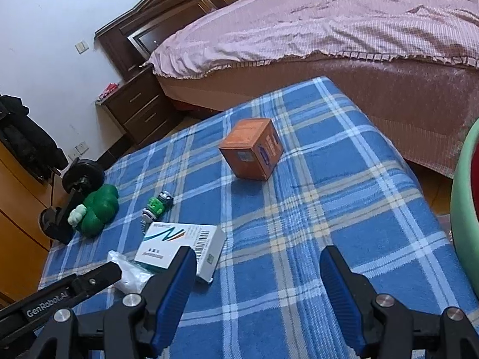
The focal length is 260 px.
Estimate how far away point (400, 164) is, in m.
0.215
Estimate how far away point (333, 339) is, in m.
0.139
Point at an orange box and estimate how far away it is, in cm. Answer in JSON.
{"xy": [252, 149], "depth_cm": 23.7}
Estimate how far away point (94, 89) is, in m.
1.591
